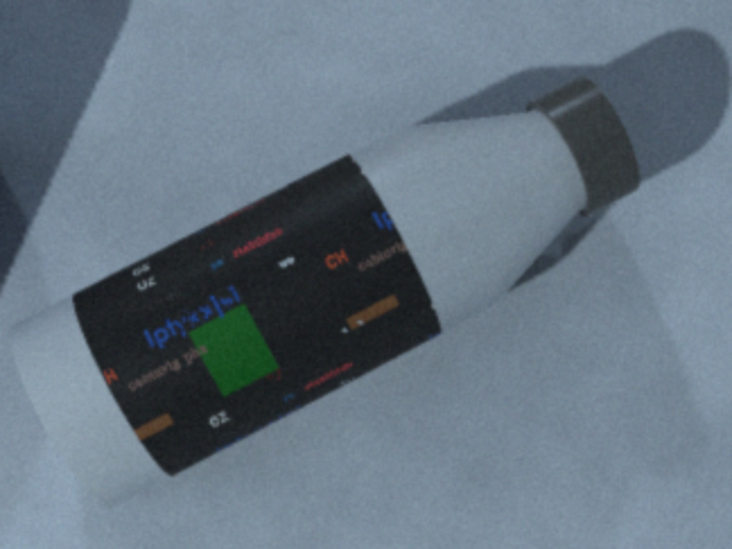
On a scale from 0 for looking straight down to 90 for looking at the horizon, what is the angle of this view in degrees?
19
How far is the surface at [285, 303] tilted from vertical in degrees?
70
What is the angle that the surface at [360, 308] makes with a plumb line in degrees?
49
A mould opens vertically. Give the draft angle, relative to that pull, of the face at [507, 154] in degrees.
70
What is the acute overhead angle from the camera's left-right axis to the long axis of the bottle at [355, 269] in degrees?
27
